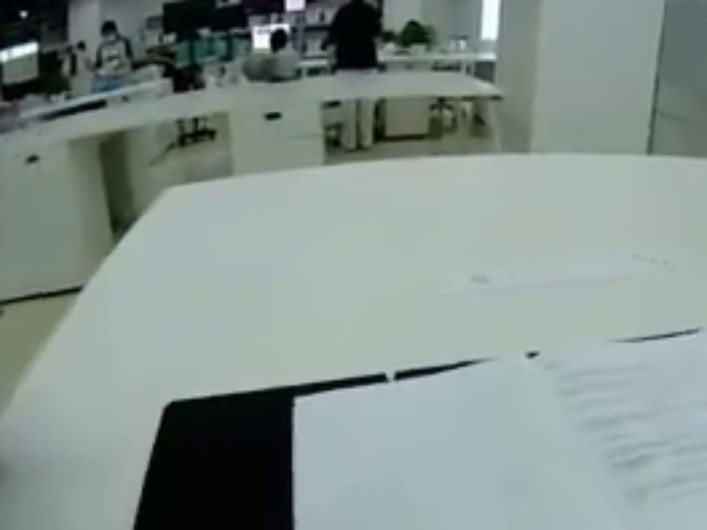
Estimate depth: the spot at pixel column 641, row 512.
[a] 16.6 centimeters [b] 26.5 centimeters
b
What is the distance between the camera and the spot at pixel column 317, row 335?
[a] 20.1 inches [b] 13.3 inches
a
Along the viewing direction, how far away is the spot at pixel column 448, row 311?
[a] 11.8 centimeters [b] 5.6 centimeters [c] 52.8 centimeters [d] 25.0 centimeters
c
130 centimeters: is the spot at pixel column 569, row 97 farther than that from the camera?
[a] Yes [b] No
a
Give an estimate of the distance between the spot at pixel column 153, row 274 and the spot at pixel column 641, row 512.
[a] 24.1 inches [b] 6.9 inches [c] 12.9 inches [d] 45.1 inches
a
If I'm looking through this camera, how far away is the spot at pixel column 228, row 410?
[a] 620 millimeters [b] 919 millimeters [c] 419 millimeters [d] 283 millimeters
c
